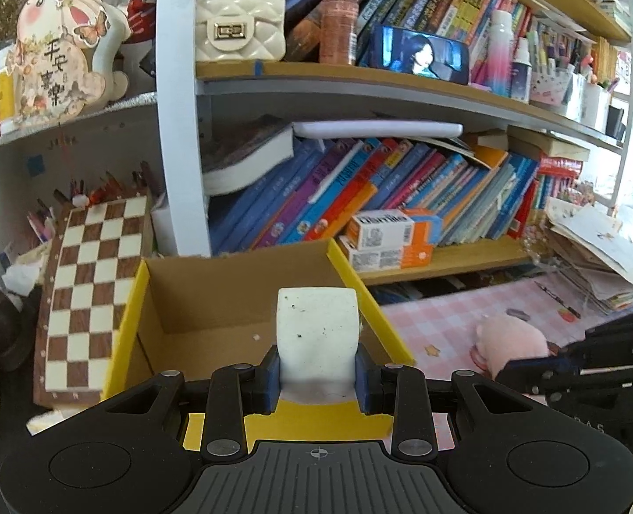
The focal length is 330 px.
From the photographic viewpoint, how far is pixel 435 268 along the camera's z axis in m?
0.510

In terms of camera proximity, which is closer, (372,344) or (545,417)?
(545,417)

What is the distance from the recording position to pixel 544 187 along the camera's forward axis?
662 millimetres

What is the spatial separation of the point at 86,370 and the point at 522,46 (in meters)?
0.746

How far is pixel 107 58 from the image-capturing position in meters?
0.243

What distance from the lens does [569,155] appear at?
56.4cm

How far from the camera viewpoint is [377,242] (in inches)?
18.23

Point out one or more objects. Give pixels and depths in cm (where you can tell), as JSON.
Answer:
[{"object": "open yellow cardboard box", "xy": [364, 297]}, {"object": "pink plush toy", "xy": [508, 338], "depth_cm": 32.4}, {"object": "white foam block", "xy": [318, 334], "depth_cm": 13.7}, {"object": "brown-and-cream chessboard", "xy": [92, 290], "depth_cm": 31.4}]

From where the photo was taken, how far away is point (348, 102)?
0.584 m

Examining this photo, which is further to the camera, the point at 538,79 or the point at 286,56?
the point at 538,79

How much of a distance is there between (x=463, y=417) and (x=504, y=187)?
614mm

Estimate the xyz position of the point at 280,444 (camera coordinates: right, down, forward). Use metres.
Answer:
(-0.008, 0.039, 0.060)

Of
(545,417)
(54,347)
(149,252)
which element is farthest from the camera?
(149,252)

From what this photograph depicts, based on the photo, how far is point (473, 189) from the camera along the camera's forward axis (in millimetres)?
523

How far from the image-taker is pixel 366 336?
31.0cm

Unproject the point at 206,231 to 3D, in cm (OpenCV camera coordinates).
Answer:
(-12.5, -3.0, 35.9)

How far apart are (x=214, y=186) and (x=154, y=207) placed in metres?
0.104

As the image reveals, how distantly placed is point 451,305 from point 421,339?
0.343 feet
